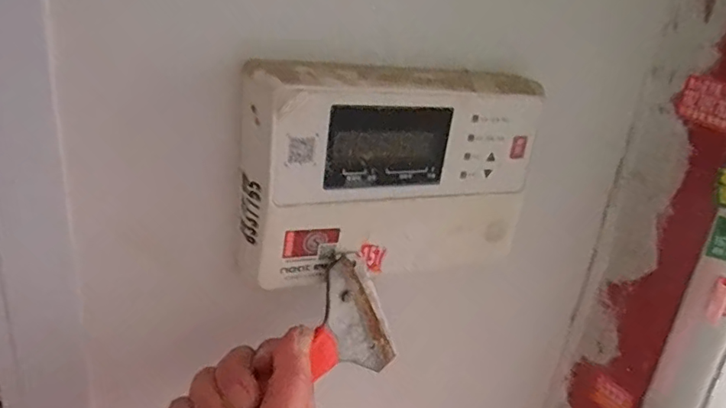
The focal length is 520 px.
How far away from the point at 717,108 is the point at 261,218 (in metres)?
0.310

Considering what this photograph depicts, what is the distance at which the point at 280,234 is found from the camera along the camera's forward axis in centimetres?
28.8

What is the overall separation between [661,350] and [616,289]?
5.8 centimetres

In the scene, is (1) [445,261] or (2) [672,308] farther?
(2) [672,308]

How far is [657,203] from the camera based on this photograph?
400mm

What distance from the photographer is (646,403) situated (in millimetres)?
419

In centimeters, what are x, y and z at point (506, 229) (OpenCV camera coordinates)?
(9.6, 1.7, 35.3)

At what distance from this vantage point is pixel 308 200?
28.6cm

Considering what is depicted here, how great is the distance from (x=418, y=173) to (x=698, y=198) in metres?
0.213

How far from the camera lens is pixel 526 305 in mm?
597

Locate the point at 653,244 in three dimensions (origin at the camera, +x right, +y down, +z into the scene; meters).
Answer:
(0.224, 0.031, 0.405)

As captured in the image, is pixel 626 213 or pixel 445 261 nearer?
pixel 445 261

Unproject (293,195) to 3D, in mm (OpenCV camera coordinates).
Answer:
(-37, -4, 280)

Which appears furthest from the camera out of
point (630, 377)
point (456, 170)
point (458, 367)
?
point (458, 367)

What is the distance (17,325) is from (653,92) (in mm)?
444

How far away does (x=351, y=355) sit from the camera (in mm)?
333

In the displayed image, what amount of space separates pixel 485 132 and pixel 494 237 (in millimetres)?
77

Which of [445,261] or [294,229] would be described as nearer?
[294,229]

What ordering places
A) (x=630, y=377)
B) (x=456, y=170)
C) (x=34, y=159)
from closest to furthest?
(x=34, y=159) → (x=456, y=170) → (x=630, y=377)

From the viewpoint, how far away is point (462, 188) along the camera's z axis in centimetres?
32.8

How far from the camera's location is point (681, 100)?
37.5 cm

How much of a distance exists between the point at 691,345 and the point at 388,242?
0.825 ft

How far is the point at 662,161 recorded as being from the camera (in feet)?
1.293
